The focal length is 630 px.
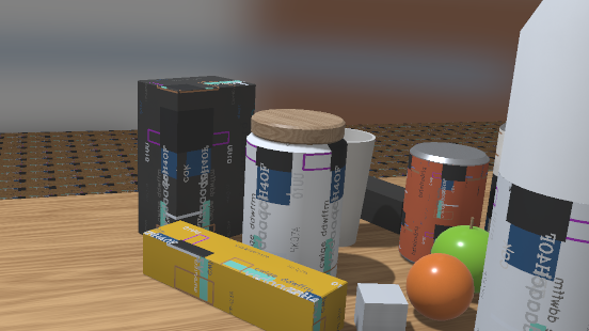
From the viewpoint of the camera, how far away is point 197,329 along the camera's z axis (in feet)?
1.531

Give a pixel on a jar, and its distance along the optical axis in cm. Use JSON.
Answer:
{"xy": [296, 186], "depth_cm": 50.0}

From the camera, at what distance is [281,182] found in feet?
1.643

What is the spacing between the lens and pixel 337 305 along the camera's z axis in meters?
0.466

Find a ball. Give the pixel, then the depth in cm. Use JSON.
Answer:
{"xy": [440, 286], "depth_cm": 47.8}

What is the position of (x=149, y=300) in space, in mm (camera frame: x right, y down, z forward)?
(-117, 109, 504)

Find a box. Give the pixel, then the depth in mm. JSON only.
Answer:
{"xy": [193, 152], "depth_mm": 584}

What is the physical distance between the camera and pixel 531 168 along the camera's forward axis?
0.321m

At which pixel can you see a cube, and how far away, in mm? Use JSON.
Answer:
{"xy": [380, 313], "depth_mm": 459}

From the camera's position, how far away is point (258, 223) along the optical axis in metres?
0.520

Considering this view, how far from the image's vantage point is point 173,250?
1.700 feet

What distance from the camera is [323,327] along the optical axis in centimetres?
45.6

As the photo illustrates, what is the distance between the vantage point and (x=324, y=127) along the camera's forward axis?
499mm
